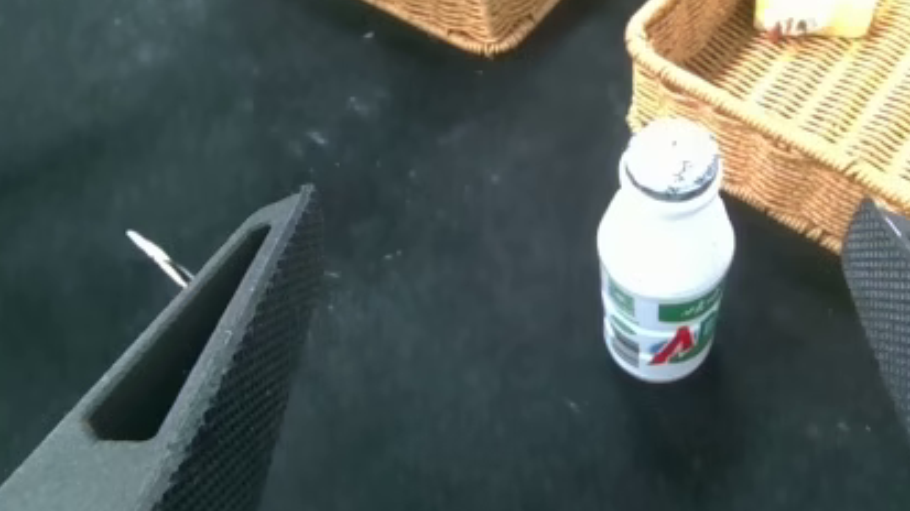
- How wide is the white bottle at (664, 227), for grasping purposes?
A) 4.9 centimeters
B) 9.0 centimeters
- A) 4.9 centimeters
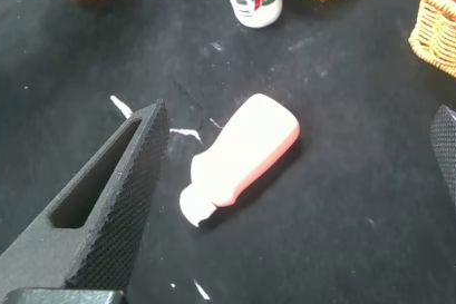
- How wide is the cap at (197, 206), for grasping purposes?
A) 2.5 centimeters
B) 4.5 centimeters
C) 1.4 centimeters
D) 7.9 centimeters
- A) 2.5 centimeters
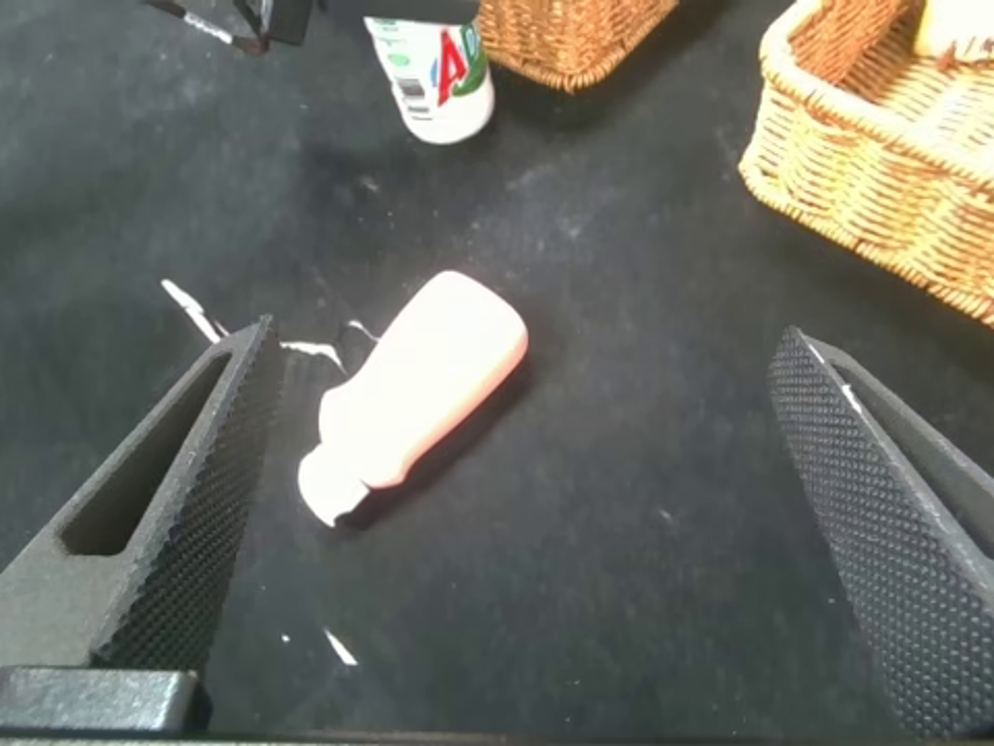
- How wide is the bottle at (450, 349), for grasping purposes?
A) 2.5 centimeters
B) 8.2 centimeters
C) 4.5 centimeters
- C) 4.5 centimeters
